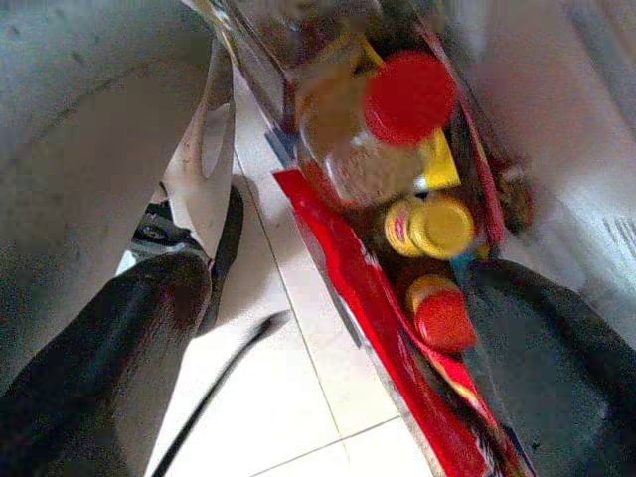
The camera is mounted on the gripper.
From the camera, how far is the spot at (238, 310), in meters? 0.608
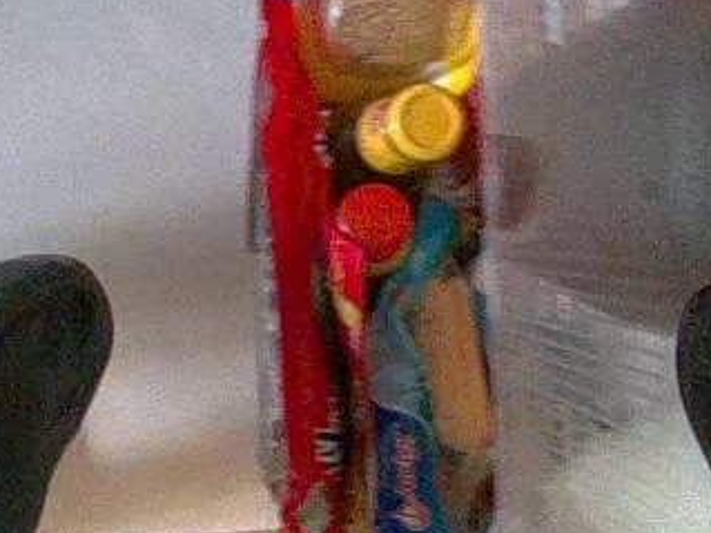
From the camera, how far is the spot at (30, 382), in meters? 0.079
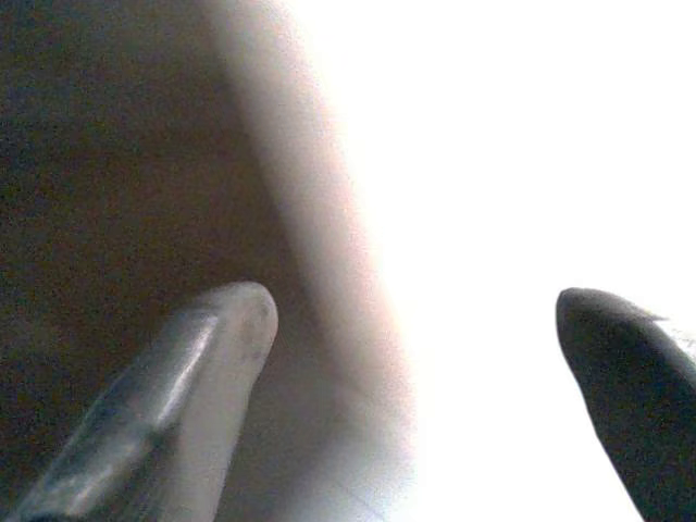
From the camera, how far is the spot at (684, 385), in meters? 0.062
